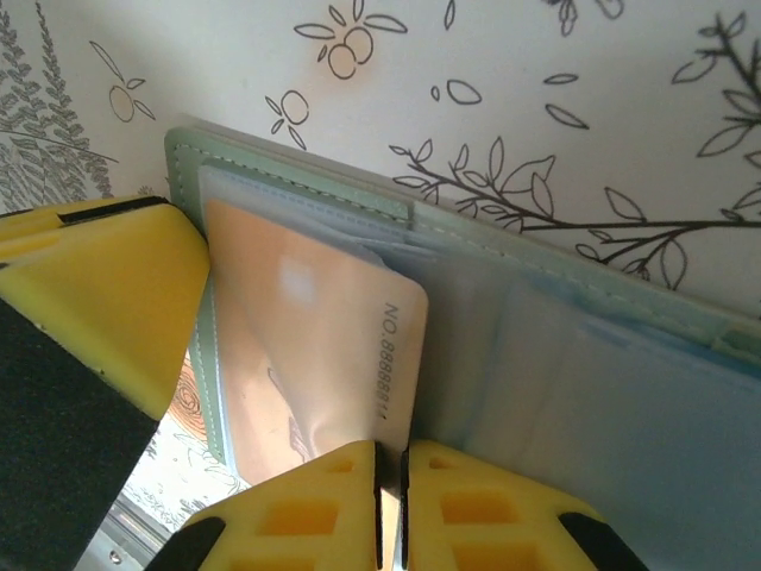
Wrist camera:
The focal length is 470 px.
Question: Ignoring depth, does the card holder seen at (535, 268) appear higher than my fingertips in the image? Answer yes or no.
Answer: yes

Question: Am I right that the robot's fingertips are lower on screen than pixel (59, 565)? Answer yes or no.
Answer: no

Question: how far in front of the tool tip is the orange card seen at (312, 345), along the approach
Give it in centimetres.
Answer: 1.6

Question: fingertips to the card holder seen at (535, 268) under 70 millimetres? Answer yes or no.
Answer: yes

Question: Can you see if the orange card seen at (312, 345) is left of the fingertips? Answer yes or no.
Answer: yes

